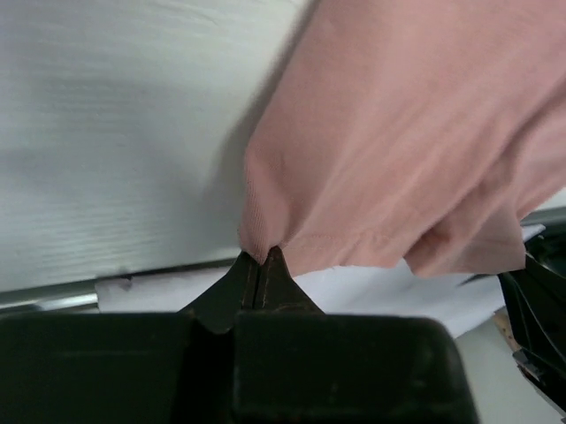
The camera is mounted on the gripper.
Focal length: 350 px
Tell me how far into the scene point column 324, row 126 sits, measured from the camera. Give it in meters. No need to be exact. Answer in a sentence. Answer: Point column 324, row 126 has a depth from the camera of 0.12 meters.
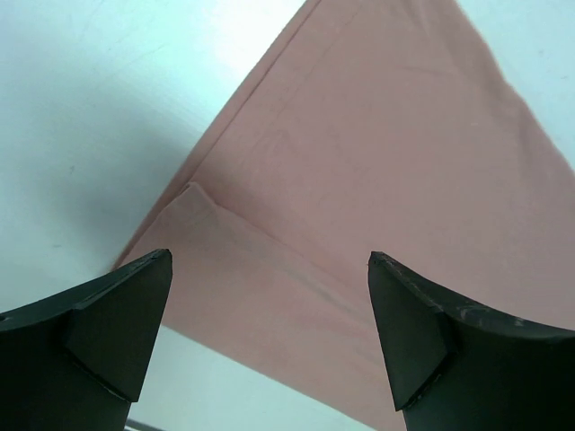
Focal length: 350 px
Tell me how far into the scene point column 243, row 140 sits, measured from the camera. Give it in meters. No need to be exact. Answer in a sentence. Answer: Point column 243, row 140 has a depth from the camera of 0.27 meters.
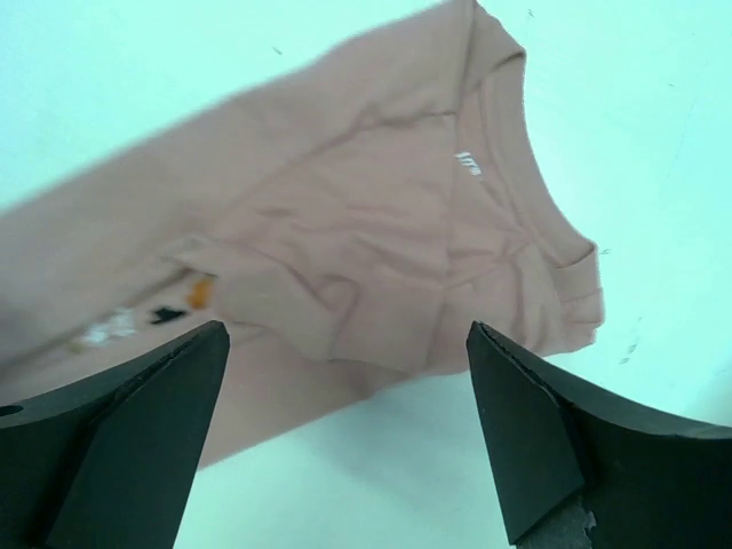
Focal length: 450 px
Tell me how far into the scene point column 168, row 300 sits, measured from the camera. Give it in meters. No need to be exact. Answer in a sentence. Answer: Point column 168, row 300 has a depth from the camera of 0.33 meters.
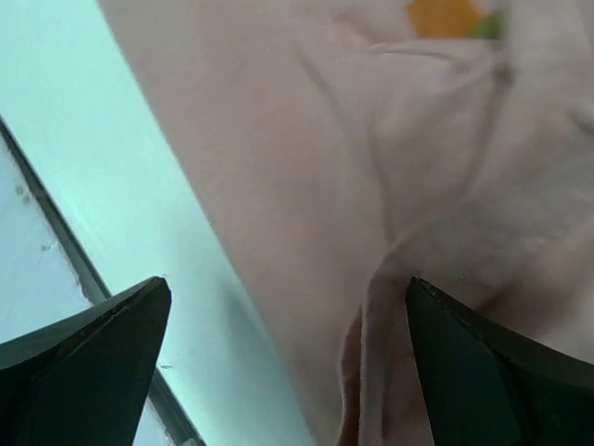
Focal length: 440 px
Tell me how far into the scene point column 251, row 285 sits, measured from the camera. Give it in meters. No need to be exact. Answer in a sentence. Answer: Point column 251, row 285 has a depth from the camera of 0.19 meters.
